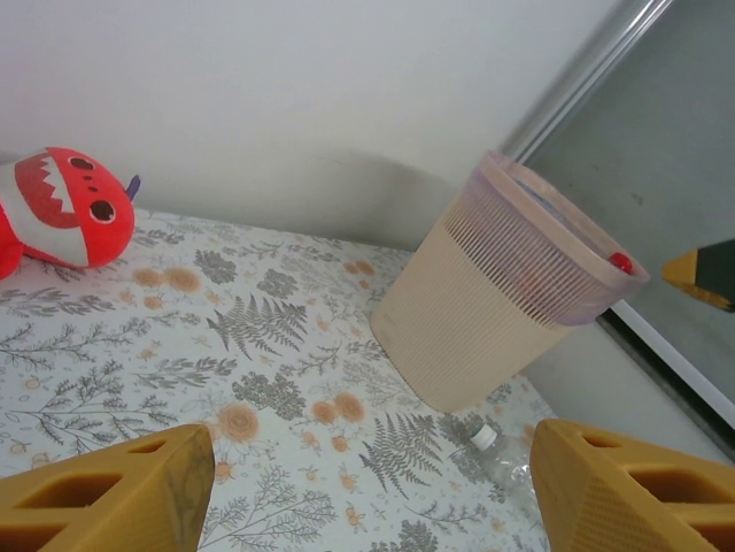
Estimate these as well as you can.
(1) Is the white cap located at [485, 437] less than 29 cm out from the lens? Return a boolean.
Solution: False
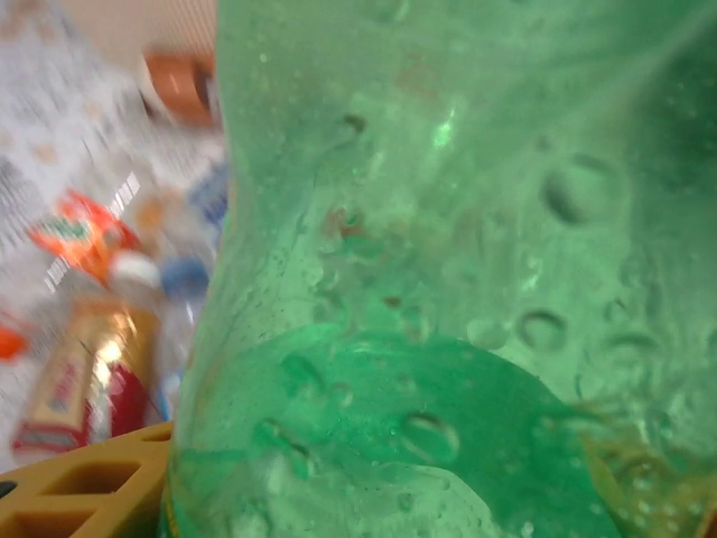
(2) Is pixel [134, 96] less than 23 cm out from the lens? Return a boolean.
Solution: False
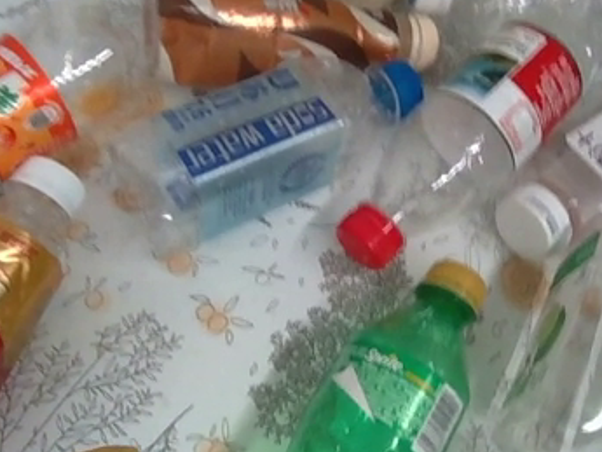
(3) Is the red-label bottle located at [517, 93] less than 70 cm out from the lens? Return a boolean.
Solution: True
